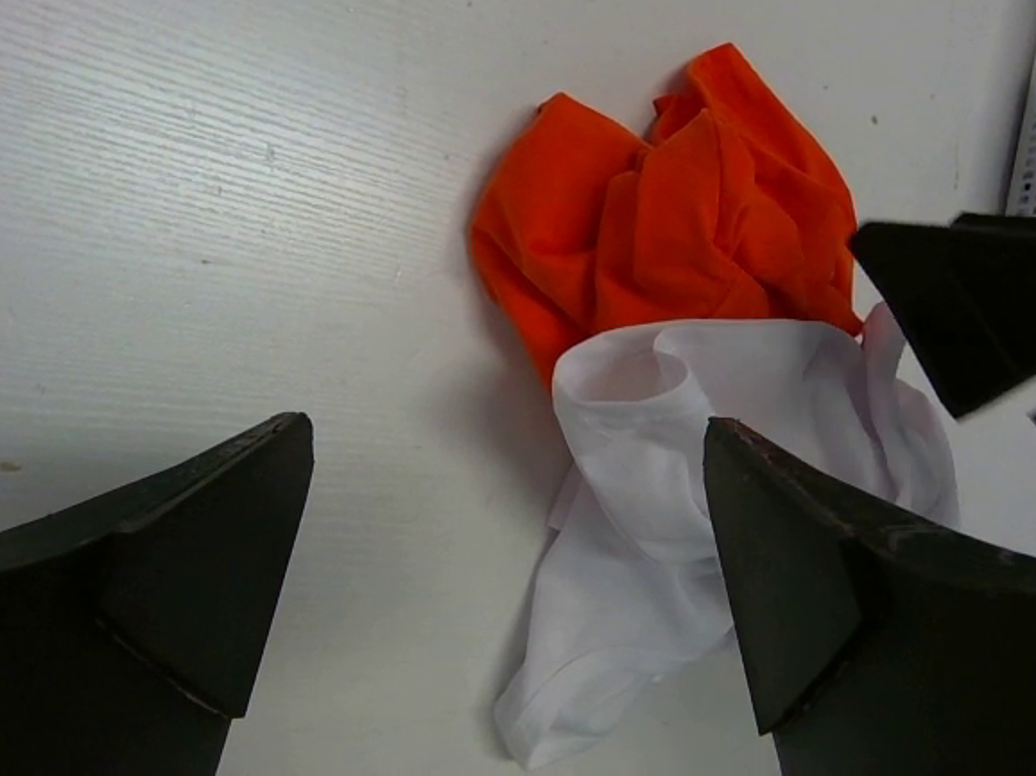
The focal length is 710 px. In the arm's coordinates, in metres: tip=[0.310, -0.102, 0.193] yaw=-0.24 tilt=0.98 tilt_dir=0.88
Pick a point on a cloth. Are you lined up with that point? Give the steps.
Cloth: at (604, 230)
Where the gripper would land if lowered straight down: (293, 376)
Offset right in the image: about 0.117 m
Offset up in the image: about 0.063 m
Image right, in the arm's axes = (cos(yaw), sin(yaw)) = (cos(-0.24), sin(-0.24)) = (0.971, -0.238)
Image up, in the arm's axes = (-sin(yaw), cos(yaw)) = (0.238, 0.971)
Move = offset right * image right + offset up * image up = 0.117 * (0.971, -0.238) + 0.063 * (0.238, 0.971) = (0.129, 0.033) m
Target = tip + move = (0.310, -0.102) + (0.129, 0.033) = (0.439, -0.069) m
Distance to move = sqrt(0.129^2 + 0.033^2) = 0.133 m
Lined up (within 0.02 m)? 0.133 >= 0.02, so no
